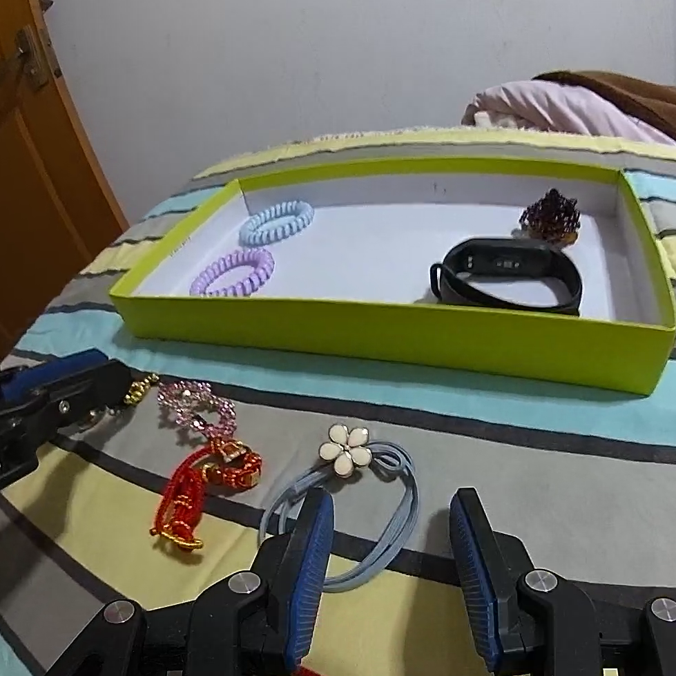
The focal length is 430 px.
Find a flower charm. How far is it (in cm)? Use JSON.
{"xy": [346, 447], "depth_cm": 13.7}
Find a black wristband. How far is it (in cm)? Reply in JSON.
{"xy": [500, 259], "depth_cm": 18.6}
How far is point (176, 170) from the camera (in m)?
1.092
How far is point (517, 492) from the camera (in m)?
0.130
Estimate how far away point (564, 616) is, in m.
0.065
